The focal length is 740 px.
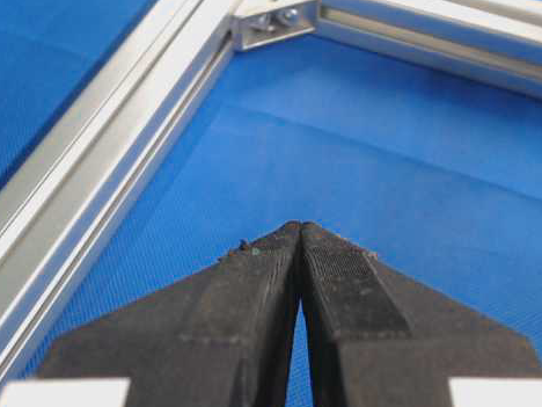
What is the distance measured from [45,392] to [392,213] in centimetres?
20.9

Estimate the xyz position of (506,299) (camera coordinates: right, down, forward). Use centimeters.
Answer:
(7.9, 3.2, 24.5)

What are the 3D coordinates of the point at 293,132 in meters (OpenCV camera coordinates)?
(0.009, -0.028, 0.293)

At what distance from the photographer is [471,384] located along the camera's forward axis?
7.0 cm

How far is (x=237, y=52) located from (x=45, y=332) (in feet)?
0.489

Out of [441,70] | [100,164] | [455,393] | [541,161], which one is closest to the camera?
[455,393]

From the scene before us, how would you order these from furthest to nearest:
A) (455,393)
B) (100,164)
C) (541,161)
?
(541,161) → (100,164) → (455,393)

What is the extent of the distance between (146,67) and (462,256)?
13.9 cm

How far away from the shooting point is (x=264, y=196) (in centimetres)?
27.1

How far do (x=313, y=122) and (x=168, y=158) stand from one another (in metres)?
0.060

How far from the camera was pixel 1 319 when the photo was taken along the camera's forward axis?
0.707 feet

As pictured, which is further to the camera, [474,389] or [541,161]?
[541,161]

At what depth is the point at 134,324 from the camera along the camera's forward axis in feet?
0.278

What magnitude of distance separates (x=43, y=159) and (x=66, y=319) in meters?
0.056

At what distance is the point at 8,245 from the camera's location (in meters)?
0.232

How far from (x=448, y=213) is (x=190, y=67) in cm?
11.3

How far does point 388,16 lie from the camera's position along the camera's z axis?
1.021 ft

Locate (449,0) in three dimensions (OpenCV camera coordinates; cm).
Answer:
(7.6, -8.6, 31.2)

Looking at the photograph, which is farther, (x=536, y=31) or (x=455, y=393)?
(x=536, y=31)

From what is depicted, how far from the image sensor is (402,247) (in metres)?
0.258

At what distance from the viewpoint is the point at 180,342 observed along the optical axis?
7.8 centimetres

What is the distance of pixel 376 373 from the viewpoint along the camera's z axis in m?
0.072

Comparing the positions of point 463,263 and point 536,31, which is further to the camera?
point 536,31
